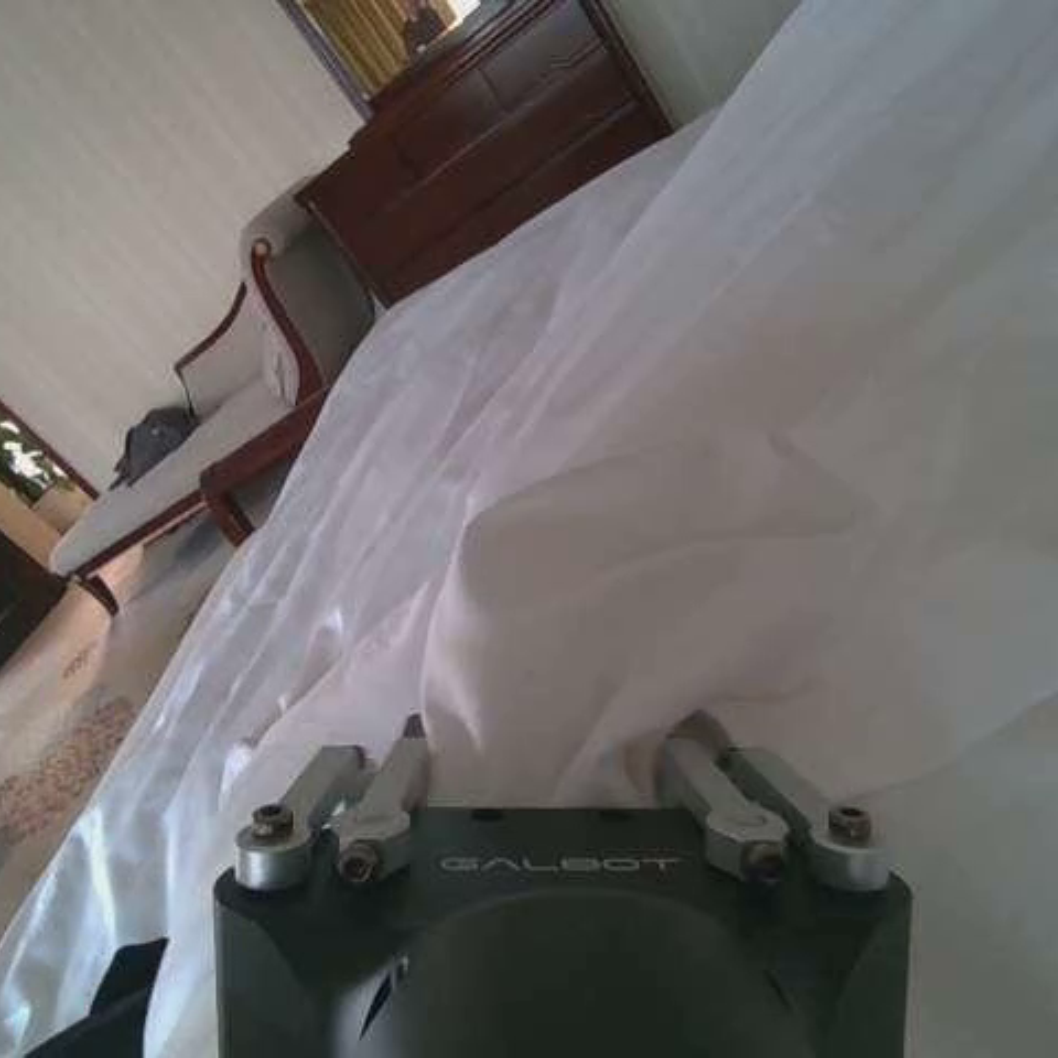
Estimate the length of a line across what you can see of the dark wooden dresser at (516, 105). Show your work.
True size ≈ 111.5 cm
Edges: (328, 226), (620, 40)
Size in pixels = √((620 − 328)² + (226 − 40)²) = 346 px
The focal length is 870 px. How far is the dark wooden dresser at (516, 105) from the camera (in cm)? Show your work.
Depth = focal length × true size ÷ size in pixels = 870 × 111.5 ÷ 346 = 280.4 cm
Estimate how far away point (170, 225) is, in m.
3.540
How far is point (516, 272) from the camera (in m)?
1.224
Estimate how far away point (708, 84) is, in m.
2.994
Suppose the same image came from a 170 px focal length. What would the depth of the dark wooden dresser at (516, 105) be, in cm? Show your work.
Depth = focal length × true size ÷ size in pixels = 170 × 111.5 ÷ 346 = 54.8 cm
